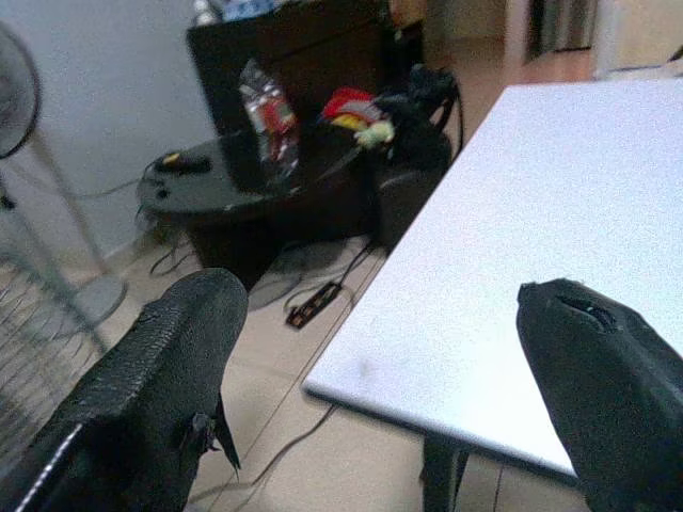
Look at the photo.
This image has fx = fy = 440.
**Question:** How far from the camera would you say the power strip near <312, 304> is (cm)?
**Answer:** 135.5

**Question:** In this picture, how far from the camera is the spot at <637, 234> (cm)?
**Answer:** 34.5

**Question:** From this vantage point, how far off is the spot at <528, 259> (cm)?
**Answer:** 34.1

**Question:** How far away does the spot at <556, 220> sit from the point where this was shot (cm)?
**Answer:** 37.9

